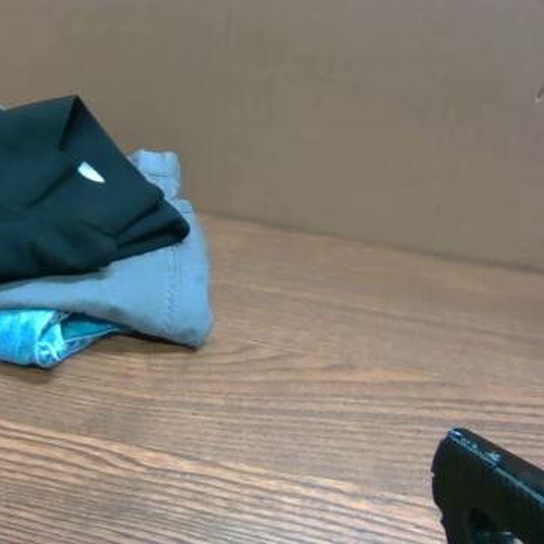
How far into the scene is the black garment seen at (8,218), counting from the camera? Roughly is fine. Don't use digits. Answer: Thirty-four centimetres.
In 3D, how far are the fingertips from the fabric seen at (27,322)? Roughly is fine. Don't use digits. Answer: Twenty-six centimetres.
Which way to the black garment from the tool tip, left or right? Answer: Left.
